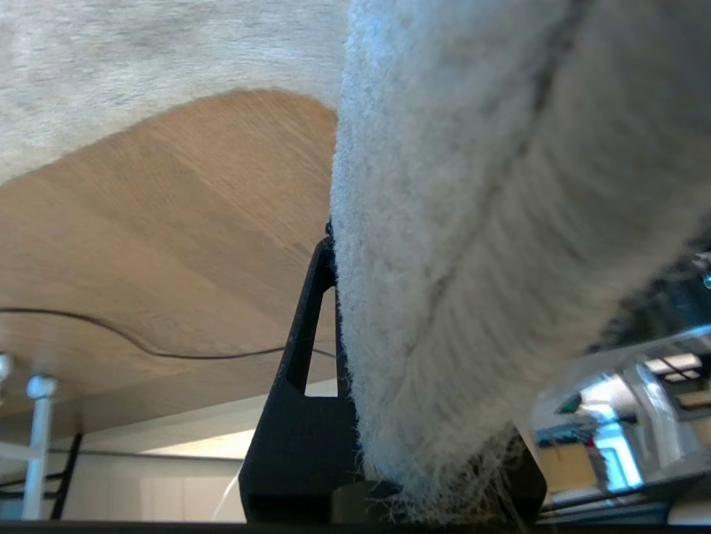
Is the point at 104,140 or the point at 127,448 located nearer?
the point at 104,140

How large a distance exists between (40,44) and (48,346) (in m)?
0.643

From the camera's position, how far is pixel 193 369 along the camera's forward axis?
103.5 centimetres

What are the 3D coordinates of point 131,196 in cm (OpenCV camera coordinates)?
(-22.9, -7.3, 48.6)

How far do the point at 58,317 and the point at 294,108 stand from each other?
0.528m

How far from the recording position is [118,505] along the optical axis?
1.635 metres

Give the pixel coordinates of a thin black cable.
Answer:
[144, 345]

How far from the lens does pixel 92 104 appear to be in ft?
1.238

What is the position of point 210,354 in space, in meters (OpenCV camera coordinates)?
(-0.295, 0.177, 0.976)

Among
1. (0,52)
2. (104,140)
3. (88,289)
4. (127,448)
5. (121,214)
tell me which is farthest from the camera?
(127,448)

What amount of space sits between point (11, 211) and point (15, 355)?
47.0cm

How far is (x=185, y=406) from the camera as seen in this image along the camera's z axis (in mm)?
1298

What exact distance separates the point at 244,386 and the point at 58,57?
3.216 feet

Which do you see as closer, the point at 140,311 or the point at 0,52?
the point at 0,52

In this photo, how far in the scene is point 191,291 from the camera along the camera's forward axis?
0.713 meters

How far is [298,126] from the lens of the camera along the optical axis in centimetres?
44.7

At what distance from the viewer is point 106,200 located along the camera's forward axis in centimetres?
48.7

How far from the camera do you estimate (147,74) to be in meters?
0.363
